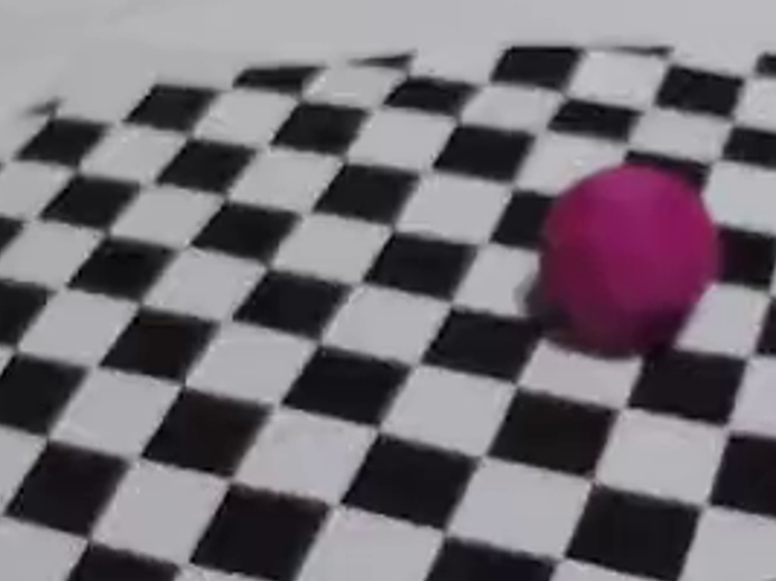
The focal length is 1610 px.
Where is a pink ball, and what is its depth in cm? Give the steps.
Location: (632, 236)
Endpoints: (568, 336), (677, 179)
Apparent size = √((677 − 568)² + (336 − 179)²) = 191 px
Actual size ≈ 3.7 cm
Depth = focal length × actual size / apparent size = 1610 × 3.7 / 191 = 31.2 cm
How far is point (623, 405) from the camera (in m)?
0.29
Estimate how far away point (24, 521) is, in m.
0.27
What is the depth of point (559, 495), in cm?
27.6
